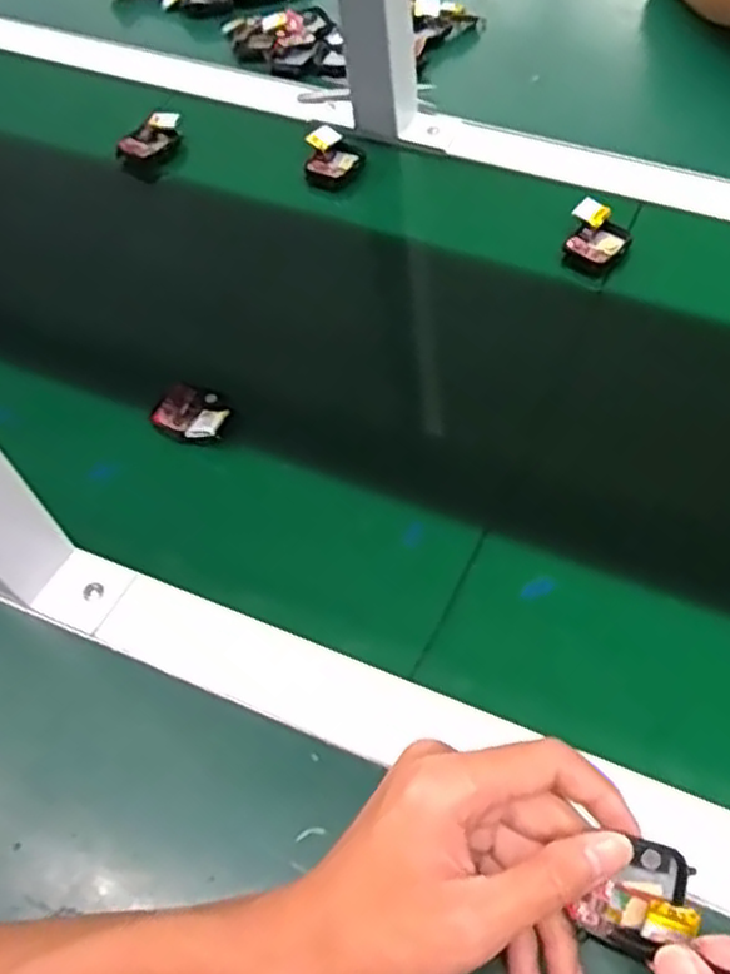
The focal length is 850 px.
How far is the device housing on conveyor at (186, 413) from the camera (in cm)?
50.8
